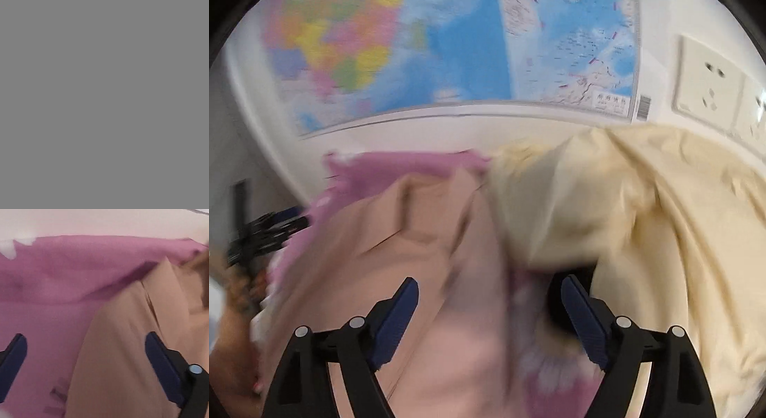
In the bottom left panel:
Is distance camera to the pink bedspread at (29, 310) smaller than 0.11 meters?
Nope
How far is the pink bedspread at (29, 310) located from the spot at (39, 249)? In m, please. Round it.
About 0.10 meters
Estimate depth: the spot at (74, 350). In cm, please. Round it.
About 22 centimeters
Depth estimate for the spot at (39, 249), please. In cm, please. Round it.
About 26 centimeters
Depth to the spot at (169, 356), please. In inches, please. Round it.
About 4 inches
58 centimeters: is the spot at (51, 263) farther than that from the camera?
Nope
